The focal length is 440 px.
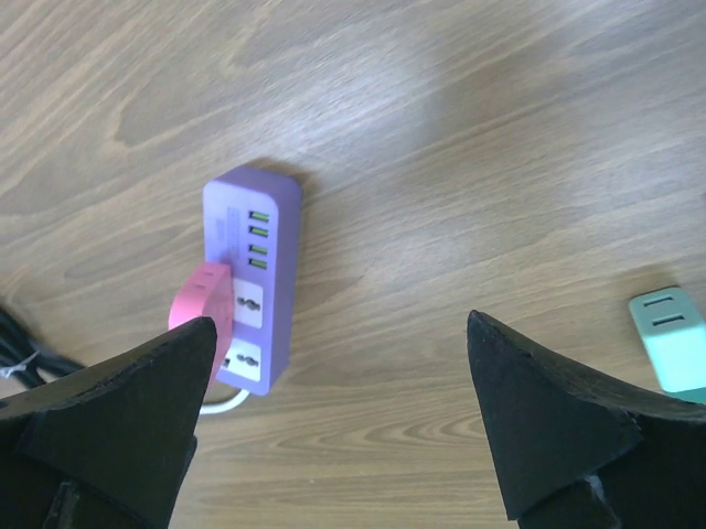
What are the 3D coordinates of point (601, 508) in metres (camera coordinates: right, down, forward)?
(0.040, 0.039, 0.069)

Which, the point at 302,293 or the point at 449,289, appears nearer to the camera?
the point at 449,289

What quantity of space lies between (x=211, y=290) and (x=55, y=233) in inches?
7.98

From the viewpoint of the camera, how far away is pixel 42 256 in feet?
1.212

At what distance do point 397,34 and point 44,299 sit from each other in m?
0.386

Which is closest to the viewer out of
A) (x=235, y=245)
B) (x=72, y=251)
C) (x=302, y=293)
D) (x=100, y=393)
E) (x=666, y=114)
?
(x=100, y=393)

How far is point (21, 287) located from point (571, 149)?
0.463 meters

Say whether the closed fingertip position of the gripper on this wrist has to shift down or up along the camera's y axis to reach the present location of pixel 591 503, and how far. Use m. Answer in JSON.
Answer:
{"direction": "down", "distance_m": 0.020}

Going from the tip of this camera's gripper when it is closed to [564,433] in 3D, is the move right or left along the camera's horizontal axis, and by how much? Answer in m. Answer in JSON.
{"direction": "right", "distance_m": 0.044}

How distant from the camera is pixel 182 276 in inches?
12.95

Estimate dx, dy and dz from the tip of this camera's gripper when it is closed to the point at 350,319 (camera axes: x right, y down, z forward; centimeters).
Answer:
(0.2, 1.6, 14.9)

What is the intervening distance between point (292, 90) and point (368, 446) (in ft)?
0.894

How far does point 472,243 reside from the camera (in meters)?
0.247

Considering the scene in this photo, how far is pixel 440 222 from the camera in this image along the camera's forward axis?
0.811 feet

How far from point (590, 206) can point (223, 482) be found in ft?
1.392

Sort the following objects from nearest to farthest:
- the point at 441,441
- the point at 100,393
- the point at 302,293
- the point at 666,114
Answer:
1. the point at 100,393
2. the point at 666,114
3. the point at 302,293
4. the point at 441,441

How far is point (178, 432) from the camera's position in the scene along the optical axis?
4.69 inches

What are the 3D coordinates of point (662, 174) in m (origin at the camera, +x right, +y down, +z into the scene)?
(0.145, -0.044, 0.203)

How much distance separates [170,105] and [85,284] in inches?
7.63

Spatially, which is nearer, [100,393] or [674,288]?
[100,393]

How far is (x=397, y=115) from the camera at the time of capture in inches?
8.96

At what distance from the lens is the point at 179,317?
22.9 cm

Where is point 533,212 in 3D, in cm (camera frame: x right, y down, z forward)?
(9.4, -2.9, 22.9)

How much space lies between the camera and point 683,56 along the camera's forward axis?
0.594 ft

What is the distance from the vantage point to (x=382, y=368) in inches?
12.21

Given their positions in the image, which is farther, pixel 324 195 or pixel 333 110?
pixel 324 195

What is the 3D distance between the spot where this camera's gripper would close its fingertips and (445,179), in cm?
12.2
